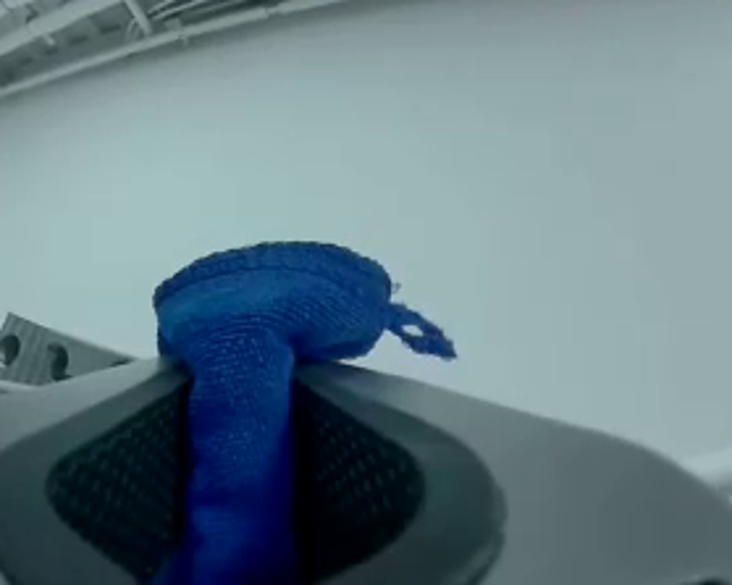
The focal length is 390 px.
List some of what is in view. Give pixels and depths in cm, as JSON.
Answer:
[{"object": "blue knitted cloth", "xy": [263, 318], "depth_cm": 9.5}]

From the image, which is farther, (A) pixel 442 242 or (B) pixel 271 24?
(B) pixel 271 24

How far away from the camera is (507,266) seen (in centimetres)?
90.2

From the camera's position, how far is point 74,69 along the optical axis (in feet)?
4.258

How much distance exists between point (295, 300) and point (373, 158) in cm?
99.8

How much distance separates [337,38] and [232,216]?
74.4cm

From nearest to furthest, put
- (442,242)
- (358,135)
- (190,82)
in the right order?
(442,242) → (358,135) → (190,82)

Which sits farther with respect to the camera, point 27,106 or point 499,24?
point 27,106

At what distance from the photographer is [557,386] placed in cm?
81.1

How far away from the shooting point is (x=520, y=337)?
2.793 feet

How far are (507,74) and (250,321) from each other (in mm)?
1240

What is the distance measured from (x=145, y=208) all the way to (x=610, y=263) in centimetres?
123.2

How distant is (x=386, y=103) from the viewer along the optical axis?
107.9cm

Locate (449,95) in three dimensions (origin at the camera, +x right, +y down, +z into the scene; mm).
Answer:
(264, -540, 1063)

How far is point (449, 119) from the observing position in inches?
40.92

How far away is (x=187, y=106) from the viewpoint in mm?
1174

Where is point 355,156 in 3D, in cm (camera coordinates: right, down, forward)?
(-1.8, -36.1, 103.6)

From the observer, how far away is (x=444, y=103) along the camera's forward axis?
1058 millimetres
